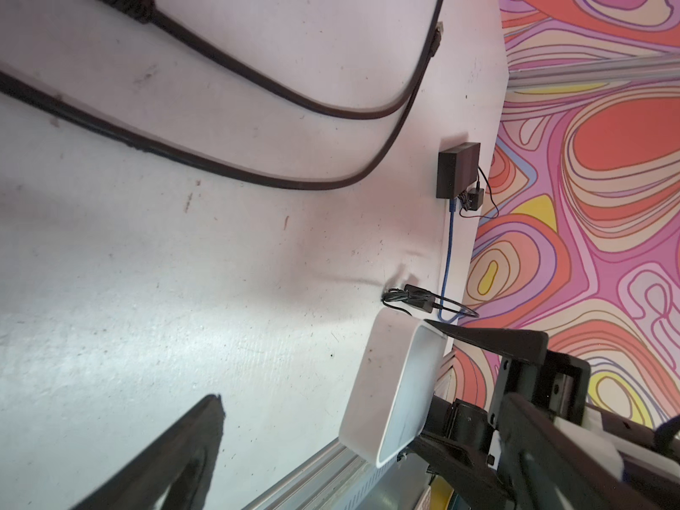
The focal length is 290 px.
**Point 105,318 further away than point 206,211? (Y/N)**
N

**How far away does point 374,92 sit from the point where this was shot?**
about 10.6 inches

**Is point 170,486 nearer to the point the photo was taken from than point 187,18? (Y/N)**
Y

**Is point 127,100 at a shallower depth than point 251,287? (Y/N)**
Y

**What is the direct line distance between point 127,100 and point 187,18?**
about 1.9 inches

